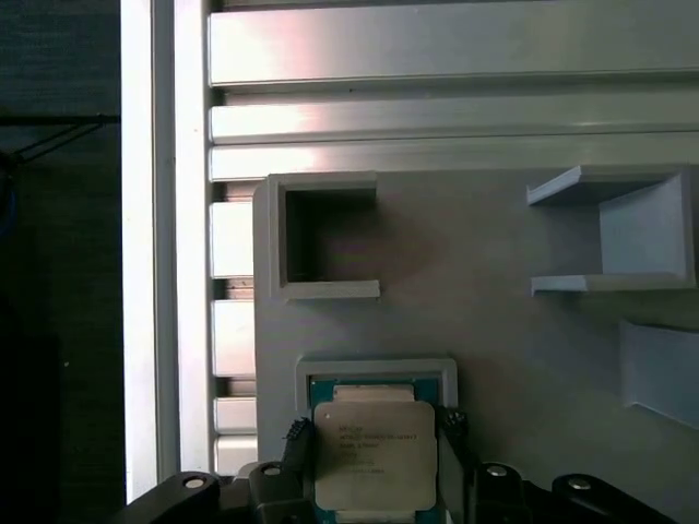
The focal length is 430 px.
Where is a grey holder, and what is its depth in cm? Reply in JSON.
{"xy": [647, 204], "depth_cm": 14.0}
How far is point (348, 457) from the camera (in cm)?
15.0
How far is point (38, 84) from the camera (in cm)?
106.4
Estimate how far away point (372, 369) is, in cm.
15.5
